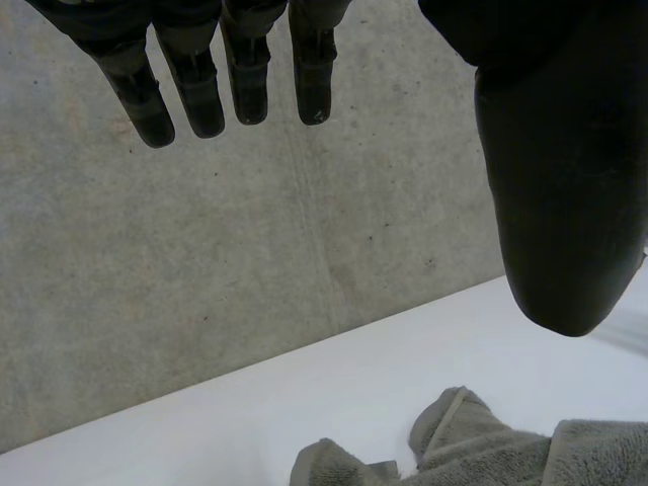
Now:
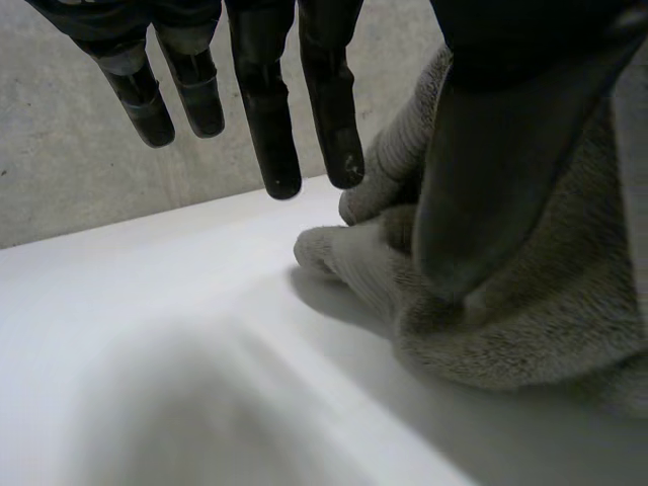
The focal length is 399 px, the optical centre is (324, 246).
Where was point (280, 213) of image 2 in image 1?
[443, 346]
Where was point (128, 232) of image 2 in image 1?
[300, 365]
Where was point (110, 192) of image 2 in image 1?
[283, 326]
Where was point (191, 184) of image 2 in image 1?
[349, 311]
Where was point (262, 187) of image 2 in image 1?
[413, 306]
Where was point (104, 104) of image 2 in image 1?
[280, 251]
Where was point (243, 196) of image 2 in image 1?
[397, 319]
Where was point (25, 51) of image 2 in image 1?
[225, 220]
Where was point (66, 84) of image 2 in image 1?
[252, 240]
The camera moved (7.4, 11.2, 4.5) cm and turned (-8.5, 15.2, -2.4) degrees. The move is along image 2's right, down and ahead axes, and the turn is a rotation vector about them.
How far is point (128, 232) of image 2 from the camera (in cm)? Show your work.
Same point in image 1: (300, 365)
Lens distortion: small
With the camera's turn undone = (300, 365) rotated by (8.5, -15.2, 2.4) degrees = (188, 304)
Shift in y = 304 - 232 = 72 px
Pixels from centre = 304 - 246 = 58 px
Depth = (focal length × move down - pixels from centre × move ahead) / shift = (399 × 11.2 - 58 × 4.5) / 72 = (4468.8 - 261) / 72 = 4207.8 / 72 = 58.4 cm
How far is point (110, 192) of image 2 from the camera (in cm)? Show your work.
Same point in image 1: (283, 326)
Lens distortion: small
With the camera's turn undone = (283, 326) rotated by (8.5, -15.2, 2.4) degrees = (170, 265)
Shift in y = 265 - 192 = 73 px
Pixels from centre = 265 - 246 = 19 px
Depth = (focal length × move down - pixels from centre × move ahead) / shift = (399 × 11.2 - 19 × 4.5) / 73 = (4468.8 - 85.5) / 73 = 4383.3 / 73 = 60.0 cm
